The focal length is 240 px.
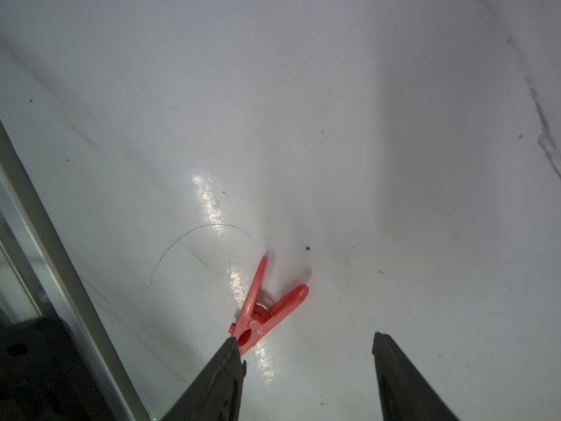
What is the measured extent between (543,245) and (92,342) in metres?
0.26

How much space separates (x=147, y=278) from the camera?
0.14 metres

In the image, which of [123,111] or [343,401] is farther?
[343,401]

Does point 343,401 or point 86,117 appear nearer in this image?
point 86,117

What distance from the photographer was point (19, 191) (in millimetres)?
127

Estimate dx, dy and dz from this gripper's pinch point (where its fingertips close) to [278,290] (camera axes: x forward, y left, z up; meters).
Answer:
(0.038, 0.008, 0.008)

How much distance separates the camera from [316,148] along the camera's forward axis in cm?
11.6

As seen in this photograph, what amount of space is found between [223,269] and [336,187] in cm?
7.3

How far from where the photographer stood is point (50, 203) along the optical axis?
12.8 centimetres

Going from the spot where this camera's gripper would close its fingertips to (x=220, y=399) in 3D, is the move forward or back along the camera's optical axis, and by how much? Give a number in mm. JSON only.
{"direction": "back", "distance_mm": 22}

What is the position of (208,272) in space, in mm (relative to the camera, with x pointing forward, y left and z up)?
(132, 39, -32)

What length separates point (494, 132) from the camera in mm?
110

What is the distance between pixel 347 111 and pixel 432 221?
2.79 inches

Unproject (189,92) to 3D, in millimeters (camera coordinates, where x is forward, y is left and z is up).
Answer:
(113, 42, 51)

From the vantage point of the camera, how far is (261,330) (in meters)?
0.13

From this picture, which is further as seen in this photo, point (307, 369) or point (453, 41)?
point (307, 369)

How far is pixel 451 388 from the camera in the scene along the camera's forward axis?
14.3 cm

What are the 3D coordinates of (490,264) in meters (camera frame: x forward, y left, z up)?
(0.124, -0.119, -0.028)

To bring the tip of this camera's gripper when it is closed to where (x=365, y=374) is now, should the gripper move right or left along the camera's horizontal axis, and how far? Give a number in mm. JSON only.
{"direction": "right", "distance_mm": 45}

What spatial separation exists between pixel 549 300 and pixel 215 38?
8.89 inches

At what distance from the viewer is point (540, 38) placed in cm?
10.0

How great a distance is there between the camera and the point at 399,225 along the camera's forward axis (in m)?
0.12

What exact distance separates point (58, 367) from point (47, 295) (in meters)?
0.04

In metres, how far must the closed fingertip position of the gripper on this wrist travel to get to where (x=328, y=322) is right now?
0.05

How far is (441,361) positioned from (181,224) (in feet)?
0.56
